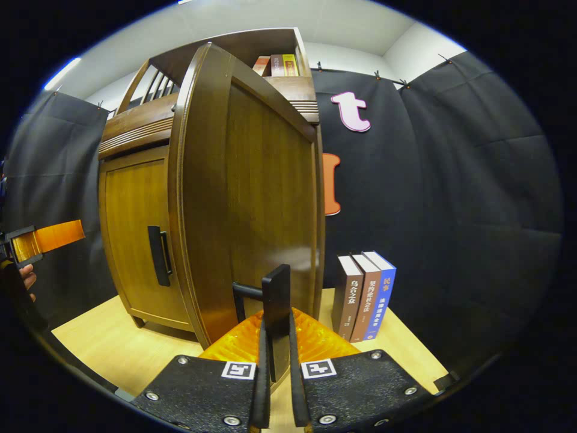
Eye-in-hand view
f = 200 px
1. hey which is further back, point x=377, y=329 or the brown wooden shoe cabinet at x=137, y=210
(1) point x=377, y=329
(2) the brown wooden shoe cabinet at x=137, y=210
1
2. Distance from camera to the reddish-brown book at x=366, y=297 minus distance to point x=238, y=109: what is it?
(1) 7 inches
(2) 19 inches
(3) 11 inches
3
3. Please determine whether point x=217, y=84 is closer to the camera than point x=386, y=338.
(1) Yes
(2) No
1
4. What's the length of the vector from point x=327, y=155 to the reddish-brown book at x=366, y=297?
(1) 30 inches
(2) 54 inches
1
